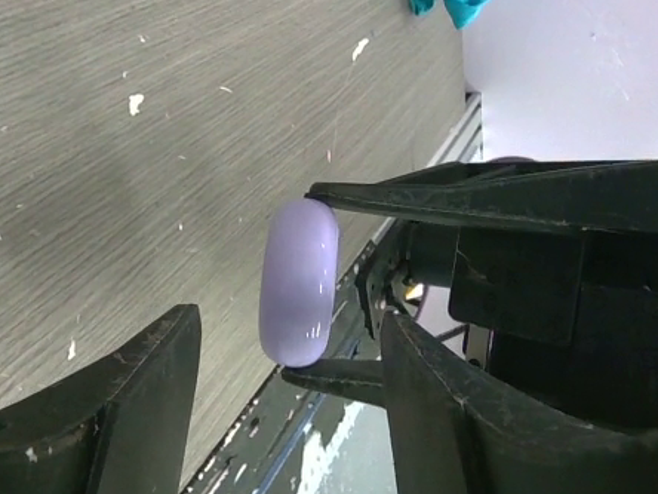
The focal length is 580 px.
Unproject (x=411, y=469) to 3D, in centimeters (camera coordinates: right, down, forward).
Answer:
(1.5, 4.0, 10.6)

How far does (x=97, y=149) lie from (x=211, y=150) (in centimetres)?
7.3

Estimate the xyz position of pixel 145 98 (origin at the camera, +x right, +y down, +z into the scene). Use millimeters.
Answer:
(-80, -65, 249)

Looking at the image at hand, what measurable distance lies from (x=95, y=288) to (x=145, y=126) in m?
0.074

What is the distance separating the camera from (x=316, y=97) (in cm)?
38.4

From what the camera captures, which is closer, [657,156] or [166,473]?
[166,473]

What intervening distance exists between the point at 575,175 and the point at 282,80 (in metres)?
0.217

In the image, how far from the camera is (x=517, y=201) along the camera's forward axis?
0.169 m

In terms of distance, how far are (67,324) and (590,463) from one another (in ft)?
0.715

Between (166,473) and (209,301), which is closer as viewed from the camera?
(166,473)

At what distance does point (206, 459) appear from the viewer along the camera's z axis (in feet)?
1.045

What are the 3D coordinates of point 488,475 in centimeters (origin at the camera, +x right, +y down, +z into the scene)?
(1.8, 2.6, 6.6)

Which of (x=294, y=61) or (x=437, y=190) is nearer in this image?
(x=437, y=190)

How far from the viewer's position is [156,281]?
10.50 inches

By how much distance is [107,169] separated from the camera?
23.4 centimetres

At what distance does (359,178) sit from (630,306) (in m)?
0.296

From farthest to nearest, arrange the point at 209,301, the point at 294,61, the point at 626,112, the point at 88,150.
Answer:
the point at 626,112 > the point at 294,61 > the point at 209,301 > the point at 88,150

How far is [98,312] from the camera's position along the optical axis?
0.779ft

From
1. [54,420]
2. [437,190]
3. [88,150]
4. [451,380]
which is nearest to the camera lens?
[54,420]

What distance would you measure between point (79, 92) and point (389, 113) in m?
0.323

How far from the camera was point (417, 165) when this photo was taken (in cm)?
57.8

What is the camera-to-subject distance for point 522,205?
169 mm

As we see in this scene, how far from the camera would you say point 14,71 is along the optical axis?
0.633 ft
